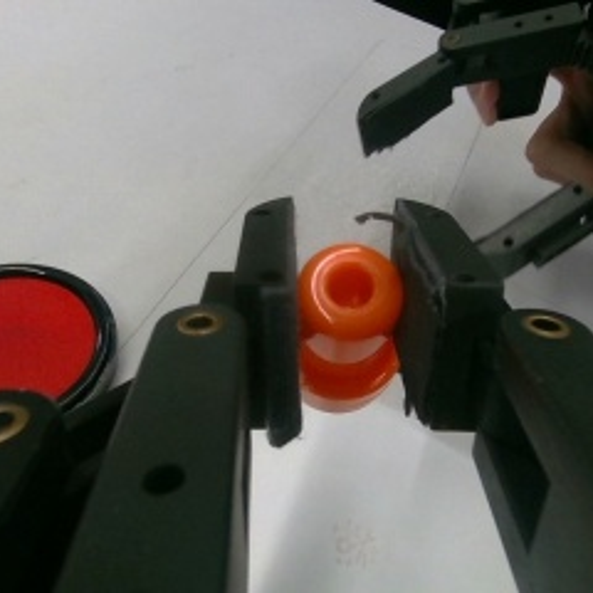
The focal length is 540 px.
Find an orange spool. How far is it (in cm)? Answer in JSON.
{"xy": [352, 295], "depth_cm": 10.6}
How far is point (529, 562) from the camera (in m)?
0.067
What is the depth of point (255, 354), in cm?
8.3
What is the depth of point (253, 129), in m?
0.299
